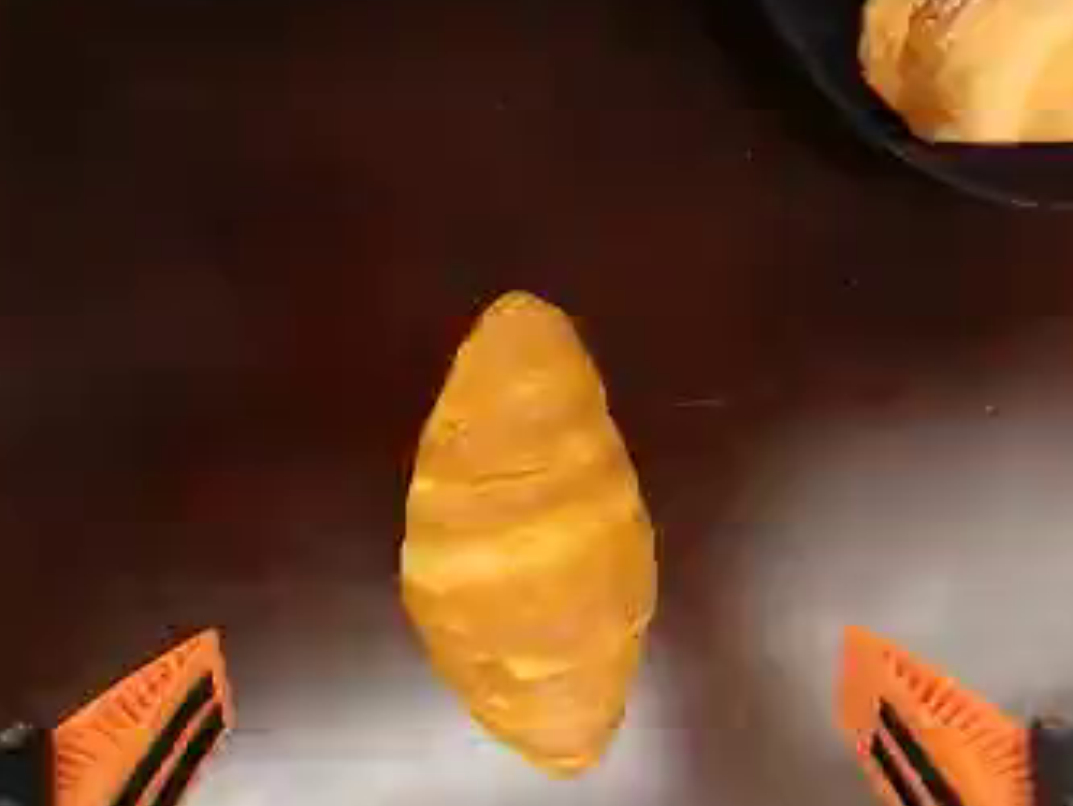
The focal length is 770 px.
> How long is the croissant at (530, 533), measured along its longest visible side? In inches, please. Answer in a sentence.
It measures roughly 5.0 inches.
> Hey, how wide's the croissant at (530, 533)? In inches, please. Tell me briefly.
2.5 inches, roughly.
